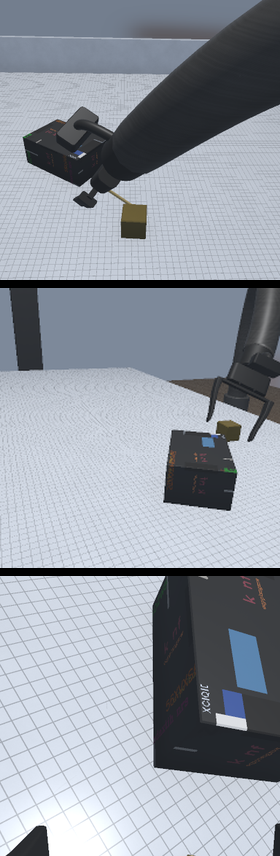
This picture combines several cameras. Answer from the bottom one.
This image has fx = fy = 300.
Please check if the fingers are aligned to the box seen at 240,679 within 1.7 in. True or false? False.
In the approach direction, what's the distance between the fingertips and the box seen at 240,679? Roughly 2.3 in ahead of the tips.
